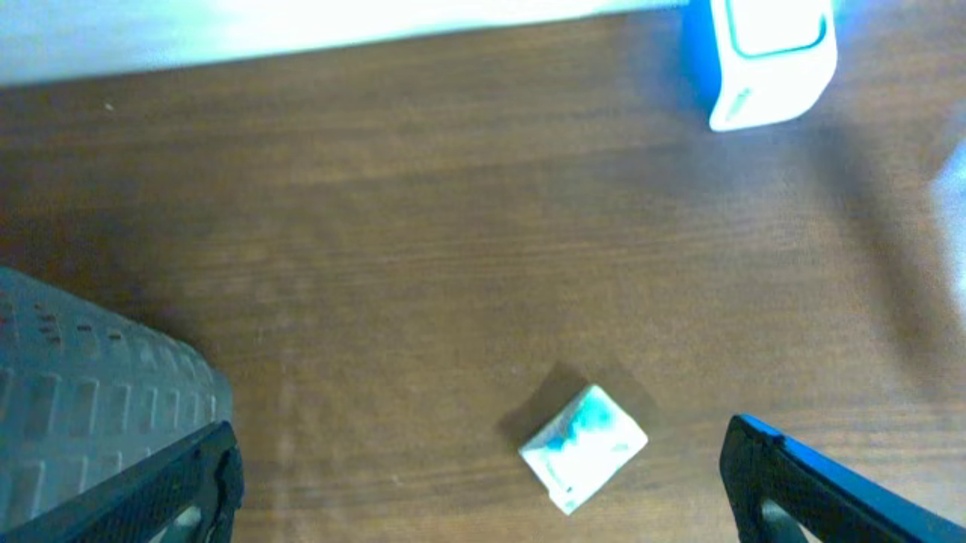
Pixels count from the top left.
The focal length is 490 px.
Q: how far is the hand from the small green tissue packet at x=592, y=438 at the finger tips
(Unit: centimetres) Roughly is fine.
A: 26
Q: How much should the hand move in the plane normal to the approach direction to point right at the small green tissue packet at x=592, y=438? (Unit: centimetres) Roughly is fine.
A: 7 right / 18 down
